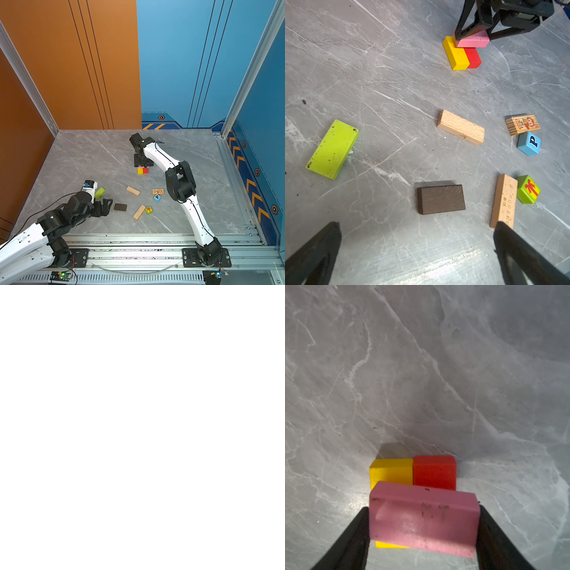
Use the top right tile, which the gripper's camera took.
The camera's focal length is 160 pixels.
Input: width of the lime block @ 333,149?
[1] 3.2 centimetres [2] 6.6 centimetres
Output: [1]
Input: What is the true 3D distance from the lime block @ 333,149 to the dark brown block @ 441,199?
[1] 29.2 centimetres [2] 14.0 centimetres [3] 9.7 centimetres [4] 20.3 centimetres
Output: [2]
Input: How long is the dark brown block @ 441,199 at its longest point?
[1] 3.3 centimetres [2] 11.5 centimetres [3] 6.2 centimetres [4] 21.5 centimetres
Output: [3]
